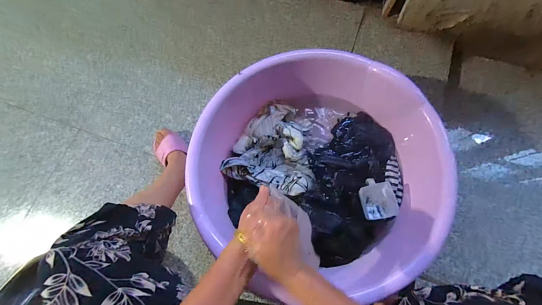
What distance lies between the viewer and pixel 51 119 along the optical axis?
0.864 m

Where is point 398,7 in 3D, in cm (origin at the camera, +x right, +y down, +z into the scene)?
(46.2, -52.3, 87.1)

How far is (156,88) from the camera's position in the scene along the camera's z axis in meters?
0.870

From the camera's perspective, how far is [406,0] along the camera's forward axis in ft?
2.785

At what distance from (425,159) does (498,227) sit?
412 millimetres

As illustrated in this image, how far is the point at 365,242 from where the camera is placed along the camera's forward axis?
1.983 feet

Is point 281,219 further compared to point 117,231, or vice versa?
point 117,231

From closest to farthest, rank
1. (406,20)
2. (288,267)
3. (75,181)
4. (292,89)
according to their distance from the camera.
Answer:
(288,267), (292,89), (75,181), (406,20)

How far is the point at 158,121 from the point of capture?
0.822 metres

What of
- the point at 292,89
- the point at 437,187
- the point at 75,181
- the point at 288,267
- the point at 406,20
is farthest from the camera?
the point at 406,20

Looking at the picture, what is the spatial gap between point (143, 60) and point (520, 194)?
1.353m

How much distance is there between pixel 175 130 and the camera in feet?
2.637

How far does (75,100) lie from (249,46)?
26.51 inches

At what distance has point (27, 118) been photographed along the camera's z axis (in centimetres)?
89.0

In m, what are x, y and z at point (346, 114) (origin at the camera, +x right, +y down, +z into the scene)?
(0.225, -0.113, 0.719)

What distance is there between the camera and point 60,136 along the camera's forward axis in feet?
2.737

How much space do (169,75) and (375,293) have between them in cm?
89.8

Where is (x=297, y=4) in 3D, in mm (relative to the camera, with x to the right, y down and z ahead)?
(106, -583, 952)

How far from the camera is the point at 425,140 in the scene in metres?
0.558

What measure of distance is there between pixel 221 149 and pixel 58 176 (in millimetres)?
582

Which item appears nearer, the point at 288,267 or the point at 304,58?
the point at 288,267

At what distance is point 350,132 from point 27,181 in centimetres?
102.4
